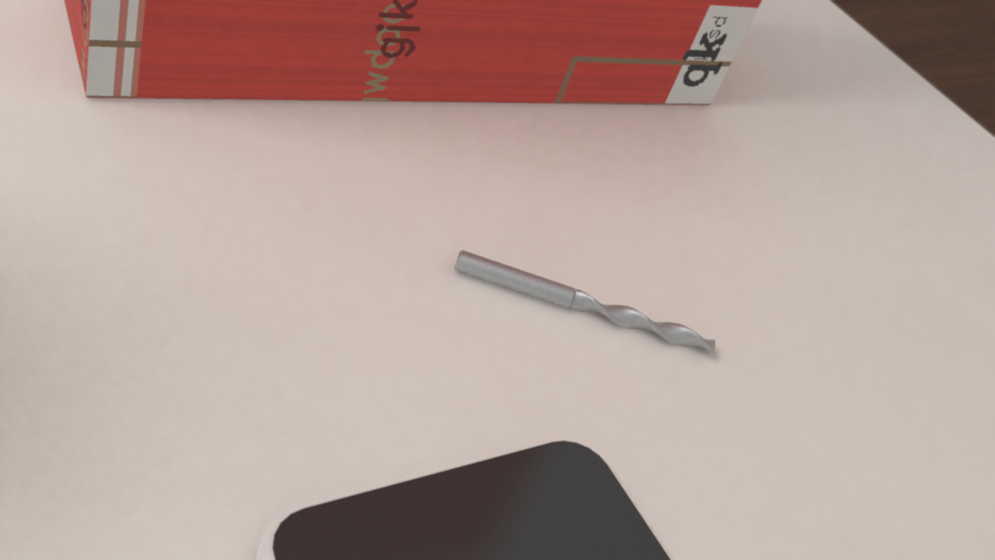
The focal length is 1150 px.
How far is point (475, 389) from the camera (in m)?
0.254
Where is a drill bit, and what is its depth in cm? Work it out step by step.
Location: (574, 299)
Opposite edges: (457, 259), (714, 346)
Apparent size = √((714 - 457)² + (346 - 259)²) = 271 px
Actual size ≈ 6.7 cm
Distance from the camera = focal length × actual size / apparent size = 1150 × 6.7 / 271 = 28.4 cm
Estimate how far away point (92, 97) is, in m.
0.289
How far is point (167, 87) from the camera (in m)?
0.294
